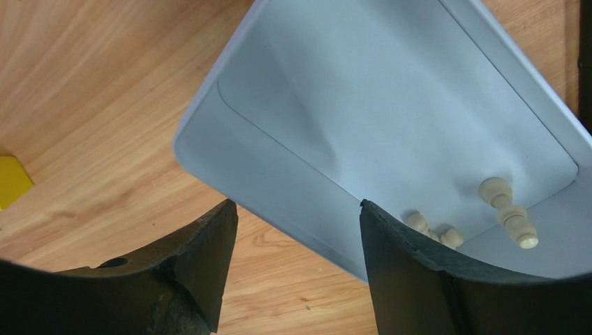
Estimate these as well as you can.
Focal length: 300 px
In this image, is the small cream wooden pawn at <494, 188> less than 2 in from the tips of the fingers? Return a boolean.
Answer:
false
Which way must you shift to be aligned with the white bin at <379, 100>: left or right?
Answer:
Easy: right.
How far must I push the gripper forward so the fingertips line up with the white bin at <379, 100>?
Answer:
Approx. 4.3 cm.
